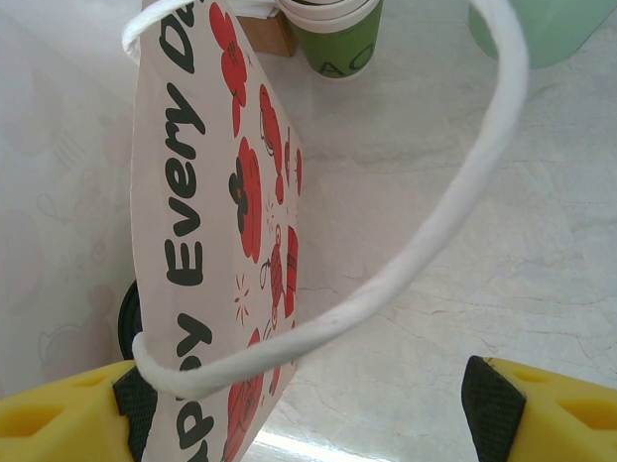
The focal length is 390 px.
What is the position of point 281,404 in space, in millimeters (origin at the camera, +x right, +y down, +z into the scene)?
(-24, 154, 343)

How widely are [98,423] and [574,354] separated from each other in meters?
0.356

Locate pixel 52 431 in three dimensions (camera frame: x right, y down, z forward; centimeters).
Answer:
(-4.0, 3.2, 6.0)

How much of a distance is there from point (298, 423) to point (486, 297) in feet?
0.639

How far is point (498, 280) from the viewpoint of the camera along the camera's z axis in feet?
1.080

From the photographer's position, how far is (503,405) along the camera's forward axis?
0.246ft

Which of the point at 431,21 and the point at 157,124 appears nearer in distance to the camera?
the point at 157,124

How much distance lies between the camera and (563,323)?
31.7cm

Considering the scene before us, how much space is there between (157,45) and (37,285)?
171 mm

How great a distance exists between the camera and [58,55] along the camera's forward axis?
21.1cm

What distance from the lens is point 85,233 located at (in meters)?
0.246

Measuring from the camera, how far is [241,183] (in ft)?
0.525

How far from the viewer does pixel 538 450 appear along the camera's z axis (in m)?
0.065

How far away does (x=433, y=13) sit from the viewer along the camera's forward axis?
0.369 metres

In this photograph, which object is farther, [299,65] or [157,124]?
[299,65]

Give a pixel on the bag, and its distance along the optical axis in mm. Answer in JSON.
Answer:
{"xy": [187, 191], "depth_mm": 112}

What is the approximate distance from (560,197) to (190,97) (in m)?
0.328

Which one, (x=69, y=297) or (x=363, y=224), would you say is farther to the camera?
(x=363, y=224)
